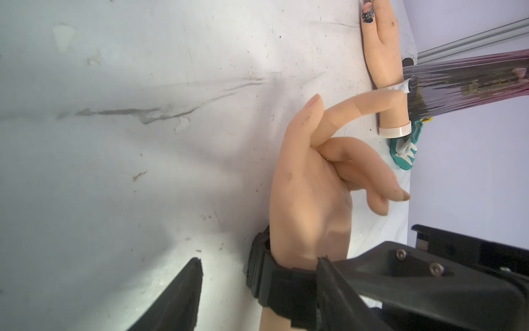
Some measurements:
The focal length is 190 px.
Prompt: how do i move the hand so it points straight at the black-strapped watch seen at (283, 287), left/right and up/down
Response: Right: 13 millimeters; down: 13 millimeters.

